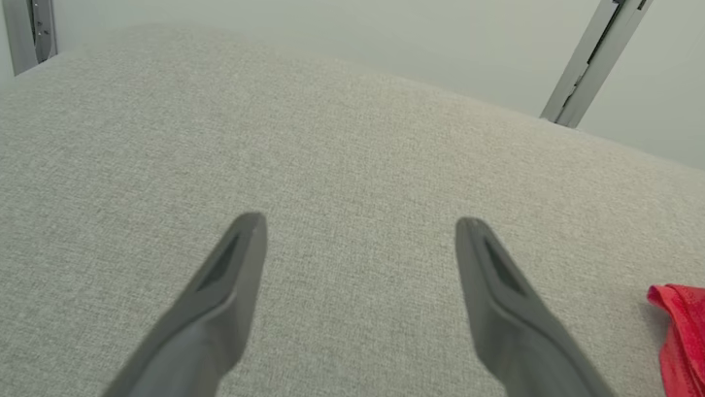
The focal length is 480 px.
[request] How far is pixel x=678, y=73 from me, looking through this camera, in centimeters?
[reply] 83.9 cm
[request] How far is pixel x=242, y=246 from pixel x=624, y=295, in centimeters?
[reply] 29.0 cm
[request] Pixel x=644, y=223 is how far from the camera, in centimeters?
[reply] 37.5 cm
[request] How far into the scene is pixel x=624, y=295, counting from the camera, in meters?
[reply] 0.300 m
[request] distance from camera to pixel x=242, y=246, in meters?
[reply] 0.092 m
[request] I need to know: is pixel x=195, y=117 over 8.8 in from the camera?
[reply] yep
